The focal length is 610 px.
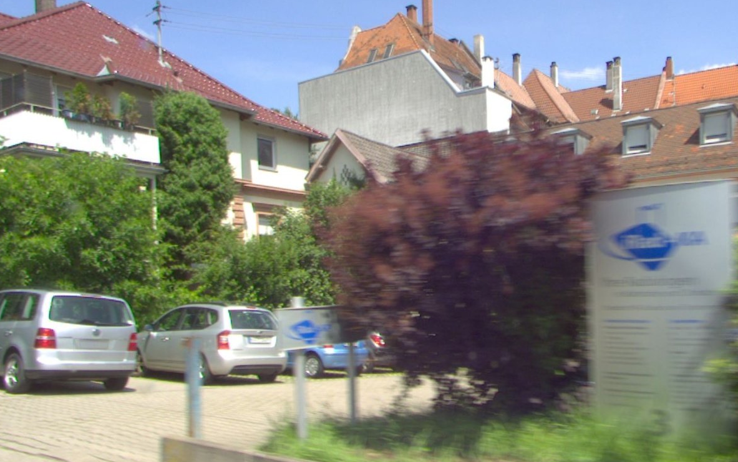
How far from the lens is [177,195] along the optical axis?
19.2 m

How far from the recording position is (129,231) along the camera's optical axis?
14.8 meters

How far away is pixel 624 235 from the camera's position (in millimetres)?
4318

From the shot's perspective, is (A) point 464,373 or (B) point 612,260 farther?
(A) point 464,373

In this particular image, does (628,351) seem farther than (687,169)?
No

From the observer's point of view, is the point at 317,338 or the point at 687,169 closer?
the point at 317,338

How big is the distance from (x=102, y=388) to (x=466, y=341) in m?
8.83

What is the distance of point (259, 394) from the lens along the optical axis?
10664 millimetres

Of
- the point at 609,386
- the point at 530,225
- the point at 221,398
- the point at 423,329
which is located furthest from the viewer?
the point at 221,398

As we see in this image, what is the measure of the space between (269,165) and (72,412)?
18.2 metres

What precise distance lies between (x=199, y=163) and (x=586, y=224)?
1689 cm

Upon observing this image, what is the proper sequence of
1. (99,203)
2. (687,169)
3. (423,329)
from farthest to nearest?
1. (687,169)
2. (99,203)
3. (423,329)

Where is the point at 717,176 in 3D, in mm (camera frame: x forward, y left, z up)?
(21545, -12928, 2016)

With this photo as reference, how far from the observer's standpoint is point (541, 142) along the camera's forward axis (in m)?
4.82

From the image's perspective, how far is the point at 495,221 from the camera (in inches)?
154

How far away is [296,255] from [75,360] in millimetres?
9873

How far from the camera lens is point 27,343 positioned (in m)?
10.2

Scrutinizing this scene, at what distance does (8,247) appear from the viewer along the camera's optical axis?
1363 centimetres

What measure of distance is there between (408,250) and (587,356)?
2051 mm

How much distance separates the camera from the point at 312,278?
2024 centimetres

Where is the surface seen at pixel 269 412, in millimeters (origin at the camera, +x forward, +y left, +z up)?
(8338, 1323, -2365)

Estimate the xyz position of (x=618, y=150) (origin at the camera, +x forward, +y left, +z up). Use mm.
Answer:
(4142, -1736, 547)

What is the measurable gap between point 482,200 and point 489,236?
0.81 ft
